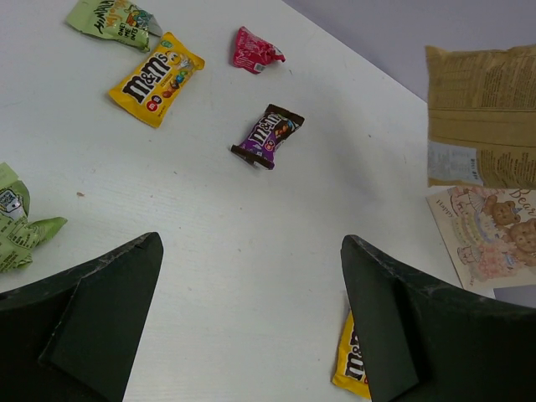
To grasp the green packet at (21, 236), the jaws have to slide left.
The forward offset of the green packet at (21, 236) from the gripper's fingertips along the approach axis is 64 mm.
